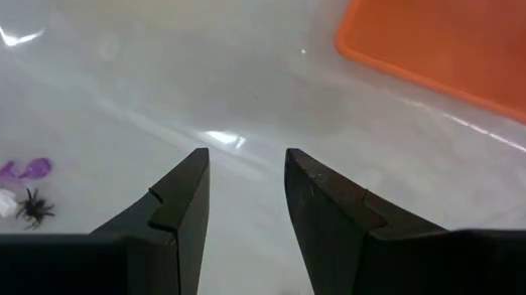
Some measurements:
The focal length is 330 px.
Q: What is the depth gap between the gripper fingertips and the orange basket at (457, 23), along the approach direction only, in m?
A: 0.115 meters
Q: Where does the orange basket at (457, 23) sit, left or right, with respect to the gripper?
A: right
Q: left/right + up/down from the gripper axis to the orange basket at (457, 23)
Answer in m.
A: right by 0.136 meters; up by 0.036 meters
